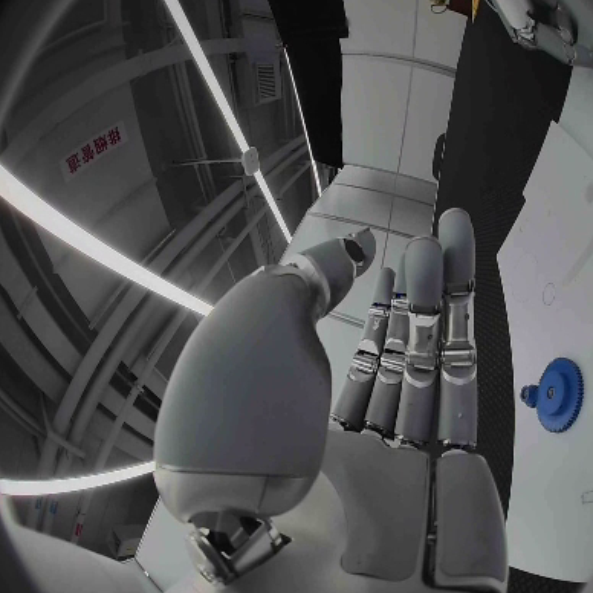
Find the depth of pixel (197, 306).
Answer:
1582 millimeters from the camera.
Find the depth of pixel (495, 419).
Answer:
153 millimeters from the camera.
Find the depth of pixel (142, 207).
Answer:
1716 millimeters from the camera.
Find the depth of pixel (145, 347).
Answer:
1889 millimeters from the camera.
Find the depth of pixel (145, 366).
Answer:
1711 millimeters from the camera.
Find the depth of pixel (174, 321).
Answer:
1943 millimeters from the camera.
